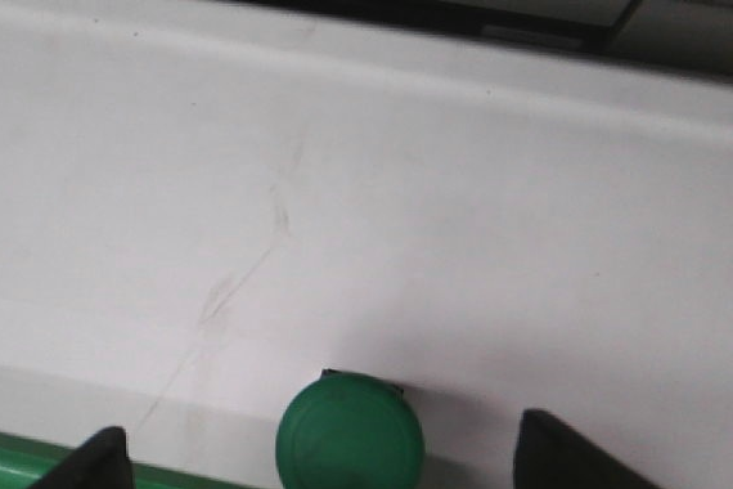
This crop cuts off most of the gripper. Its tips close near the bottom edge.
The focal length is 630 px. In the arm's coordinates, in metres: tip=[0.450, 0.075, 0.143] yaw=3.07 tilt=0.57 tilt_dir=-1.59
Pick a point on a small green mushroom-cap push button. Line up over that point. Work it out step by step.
Small green mushroom-cap push button: at (349, 440)
Spot straight below the gripper: (338, 456)
Offset right in the image: about 0.003 m
Offset up in the image: about 0.003 m
Image right, in the arm's axes = (cos(yaw), sin(yaw)) = (cos(3.07), sin(3.07)) = (-0.997, 0.072)
Image up, in the arm's axes = (-sin(yaw), cos(yaw)) = (-0.072, -0.997)
Move = offset right * image right + offset up * image up = 0.003 * (-0.997, 0.072) + 0.003 * (-0.072, -0.997) = (-0.003, -0.003) m
New position = tip + move = (0.450, 0.075) + (-0.003, -0.003) = (0.447, 0.072) m
Length of the move = sqrt((-0.003)^2 + (-0.003)^2) = 0.004 m
Lined up before the move (within 0.02 m)? 0.004 < 0.02, so yes
